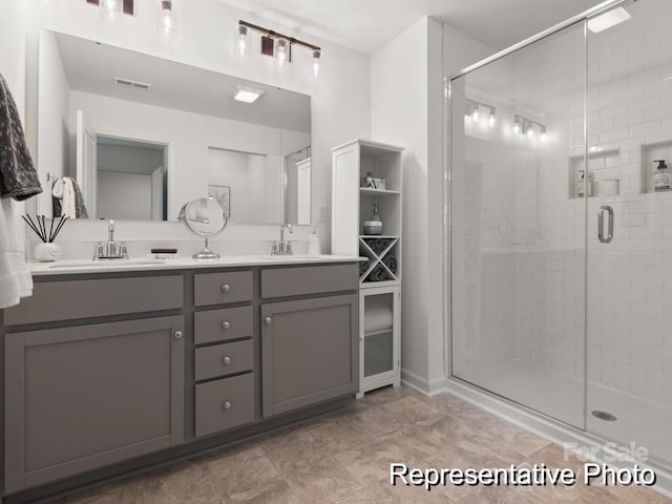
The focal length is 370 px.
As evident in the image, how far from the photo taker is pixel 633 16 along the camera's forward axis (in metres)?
1.84

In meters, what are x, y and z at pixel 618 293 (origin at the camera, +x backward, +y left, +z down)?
(-2.08, -1.59, 0.23)

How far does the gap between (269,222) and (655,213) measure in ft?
7.04

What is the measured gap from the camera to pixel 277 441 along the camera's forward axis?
188 cm

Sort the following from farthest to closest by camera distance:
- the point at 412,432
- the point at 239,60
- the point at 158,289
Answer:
the point at 239,60
the point at 412,432
the point at 158,289

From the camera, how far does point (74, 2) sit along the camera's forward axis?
1896 mm

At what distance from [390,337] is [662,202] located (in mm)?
1665

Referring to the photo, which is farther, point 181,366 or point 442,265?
point 442,265

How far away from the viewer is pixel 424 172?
2473mm

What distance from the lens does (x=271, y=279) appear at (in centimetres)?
184

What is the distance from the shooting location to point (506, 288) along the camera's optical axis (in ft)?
8.14

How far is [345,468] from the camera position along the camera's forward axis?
5.44ft

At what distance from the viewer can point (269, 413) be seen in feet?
6.01

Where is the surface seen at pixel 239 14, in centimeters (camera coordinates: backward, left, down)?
(-232, 60, -149)

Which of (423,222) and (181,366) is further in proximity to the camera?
(423,222)

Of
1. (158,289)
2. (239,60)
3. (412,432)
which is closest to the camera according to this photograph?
(158,289)

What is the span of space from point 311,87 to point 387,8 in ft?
2.27

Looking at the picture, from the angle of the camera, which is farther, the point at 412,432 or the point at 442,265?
the point at 442,265

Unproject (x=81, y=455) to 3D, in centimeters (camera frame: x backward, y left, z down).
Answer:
(-141, 97, 77)

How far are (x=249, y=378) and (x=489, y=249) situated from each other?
1707 mm

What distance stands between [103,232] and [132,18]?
3.90ft

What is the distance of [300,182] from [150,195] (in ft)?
3.12

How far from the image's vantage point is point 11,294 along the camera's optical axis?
39.5 inches
